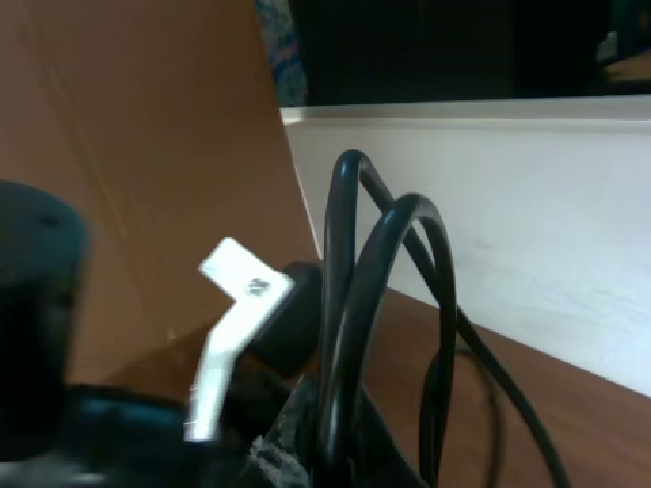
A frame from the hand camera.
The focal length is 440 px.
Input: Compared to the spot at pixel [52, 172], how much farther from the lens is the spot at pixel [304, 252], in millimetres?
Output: approximately 367 millimetres
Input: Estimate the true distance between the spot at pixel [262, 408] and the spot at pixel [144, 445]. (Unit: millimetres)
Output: approximately 51 millimetres
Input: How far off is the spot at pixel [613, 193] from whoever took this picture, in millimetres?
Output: approximately 511 millimetres
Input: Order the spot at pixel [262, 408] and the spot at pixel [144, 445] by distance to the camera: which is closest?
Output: the spot at pixel [144, 445]
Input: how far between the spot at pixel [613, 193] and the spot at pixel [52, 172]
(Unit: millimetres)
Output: approximately 875 millimetres
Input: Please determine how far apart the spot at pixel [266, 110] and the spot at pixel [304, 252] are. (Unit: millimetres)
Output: approximately 367 millimetres
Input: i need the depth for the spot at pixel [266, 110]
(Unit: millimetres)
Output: approximately 1017 millimetres
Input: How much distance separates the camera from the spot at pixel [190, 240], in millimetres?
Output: approximately 969 millimetres
